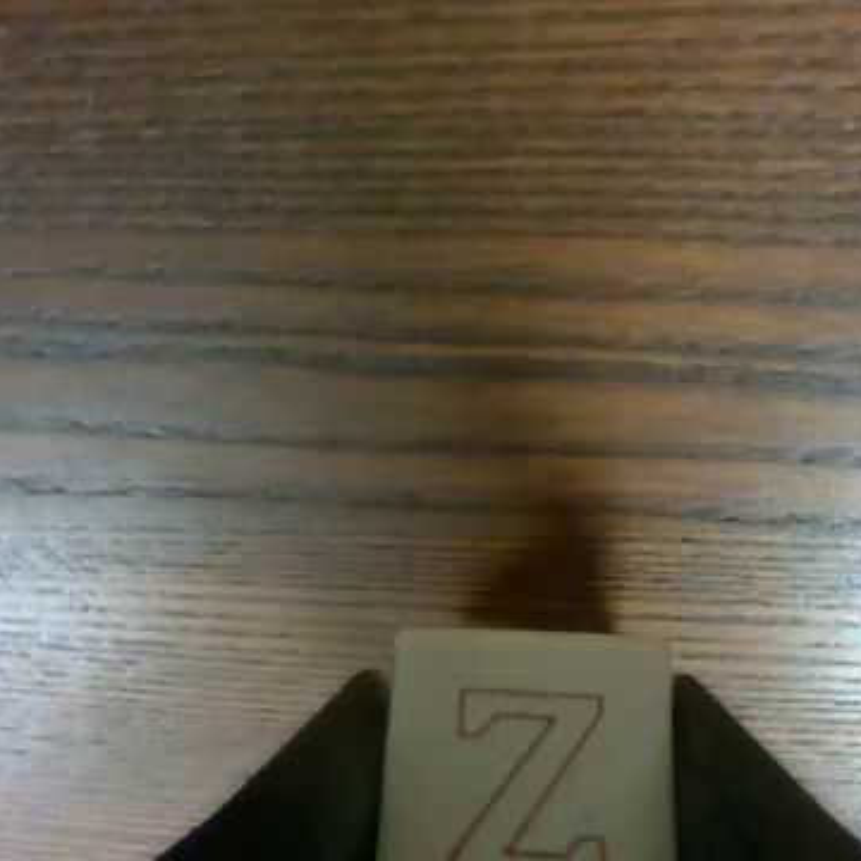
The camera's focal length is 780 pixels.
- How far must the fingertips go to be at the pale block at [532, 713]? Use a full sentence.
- Distance from the claw tips to the pale block at [532, 713] is estimated at 1 centimeter.
